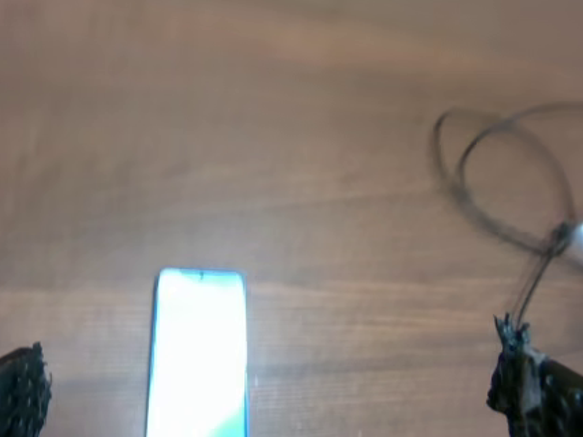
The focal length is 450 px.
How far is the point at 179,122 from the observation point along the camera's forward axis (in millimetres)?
440

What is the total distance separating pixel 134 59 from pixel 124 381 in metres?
0.319

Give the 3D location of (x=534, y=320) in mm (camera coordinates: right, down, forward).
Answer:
(259, 109, 493)

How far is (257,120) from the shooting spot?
1.559 feet

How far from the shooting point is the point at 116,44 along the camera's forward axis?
1.489ft

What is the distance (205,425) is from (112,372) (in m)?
0.081

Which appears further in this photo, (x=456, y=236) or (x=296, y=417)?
(x=456, y=236)

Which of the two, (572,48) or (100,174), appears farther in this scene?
(572,48)

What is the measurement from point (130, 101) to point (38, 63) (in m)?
0.094

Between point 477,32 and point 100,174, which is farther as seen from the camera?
point 477,32

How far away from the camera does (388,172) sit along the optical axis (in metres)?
0.508

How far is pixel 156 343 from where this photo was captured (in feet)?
1.128

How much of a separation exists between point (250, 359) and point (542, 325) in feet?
1.076

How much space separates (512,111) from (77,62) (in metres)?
0.563

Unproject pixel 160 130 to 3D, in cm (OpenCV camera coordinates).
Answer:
(-13.0, -8.7, 42.9)

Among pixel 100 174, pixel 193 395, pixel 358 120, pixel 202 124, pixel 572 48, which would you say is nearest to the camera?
pixel 193 395

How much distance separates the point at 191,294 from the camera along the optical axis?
369 millimetres

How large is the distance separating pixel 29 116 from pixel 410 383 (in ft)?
1.392

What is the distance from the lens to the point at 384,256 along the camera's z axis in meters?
0.459

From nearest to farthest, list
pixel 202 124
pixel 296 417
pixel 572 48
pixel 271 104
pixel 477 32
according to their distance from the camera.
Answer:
pixel 296 417
pixel 202 124
pixel 271 104
pixel 477 32
pixel 572 48

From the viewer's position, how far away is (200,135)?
442 mm

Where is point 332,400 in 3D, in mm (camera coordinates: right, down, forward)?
(34, 154, 379)

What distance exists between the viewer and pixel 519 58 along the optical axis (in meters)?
0.700
